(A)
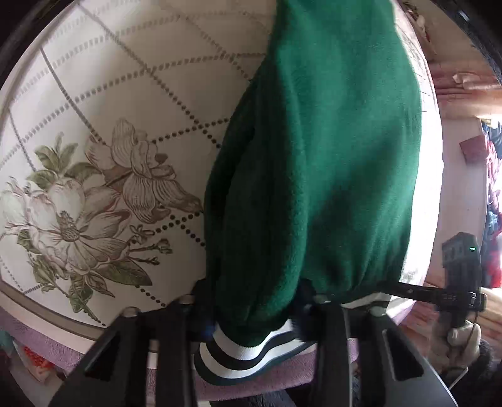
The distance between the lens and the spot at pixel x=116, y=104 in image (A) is 10.5 centimetres.
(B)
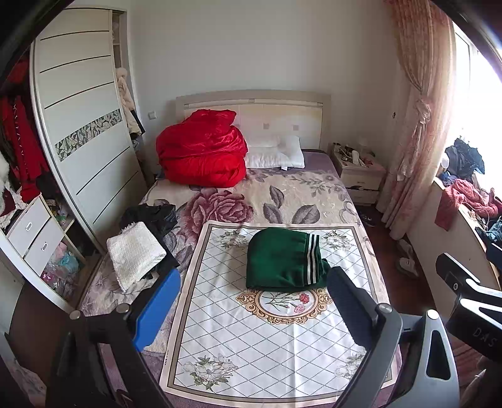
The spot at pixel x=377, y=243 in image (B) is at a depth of 145.5 centimetres.
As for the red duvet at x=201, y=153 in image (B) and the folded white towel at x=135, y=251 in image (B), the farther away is the red duvet.
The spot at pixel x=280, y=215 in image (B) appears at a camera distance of 105.5 centimetres.
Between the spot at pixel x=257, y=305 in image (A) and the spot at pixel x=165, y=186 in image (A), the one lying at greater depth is the spot at pixel x=165, y=186 in image (A).
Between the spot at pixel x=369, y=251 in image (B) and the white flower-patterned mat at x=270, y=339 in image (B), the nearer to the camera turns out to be the white flower-patterned mat at x=270, y=339 in image (B).
